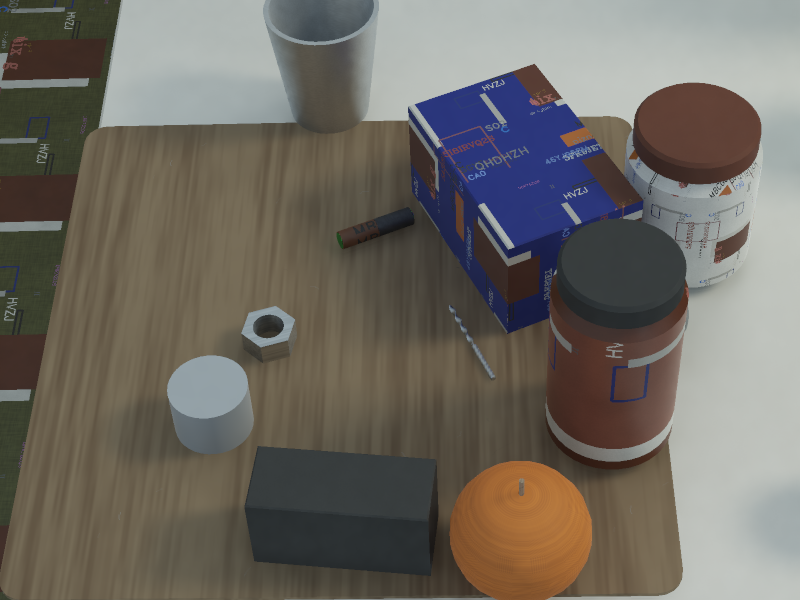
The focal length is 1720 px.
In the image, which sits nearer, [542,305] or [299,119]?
[542,305]

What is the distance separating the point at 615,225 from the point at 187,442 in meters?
0.245

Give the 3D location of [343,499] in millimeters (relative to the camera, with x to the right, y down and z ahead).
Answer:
(-26, 92, 794)

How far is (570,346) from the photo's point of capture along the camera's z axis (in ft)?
2.611

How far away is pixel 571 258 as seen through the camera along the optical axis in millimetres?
787

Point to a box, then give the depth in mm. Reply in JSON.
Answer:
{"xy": [512, 185], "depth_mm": 898}

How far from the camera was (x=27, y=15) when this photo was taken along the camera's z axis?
8.504 ft

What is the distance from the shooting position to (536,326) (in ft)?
3.024

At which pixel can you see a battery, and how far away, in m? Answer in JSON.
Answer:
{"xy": [375, 228], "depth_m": 0.963}

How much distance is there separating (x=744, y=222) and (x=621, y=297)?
0.165 m

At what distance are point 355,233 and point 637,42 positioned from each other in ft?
0.801

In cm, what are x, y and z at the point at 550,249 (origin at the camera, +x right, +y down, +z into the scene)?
(7.7, -2.6, 88.4)

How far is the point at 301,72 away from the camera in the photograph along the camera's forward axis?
38.90 inches

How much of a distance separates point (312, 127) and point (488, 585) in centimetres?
35.2

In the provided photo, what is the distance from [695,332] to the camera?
918 millimetres

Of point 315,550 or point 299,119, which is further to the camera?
point 299,119

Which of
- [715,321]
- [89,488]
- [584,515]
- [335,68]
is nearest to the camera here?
[584,515]

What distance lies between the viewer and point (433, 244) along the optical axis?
0.965 metres

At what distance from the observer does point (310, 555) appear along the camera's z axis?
81.8 cm
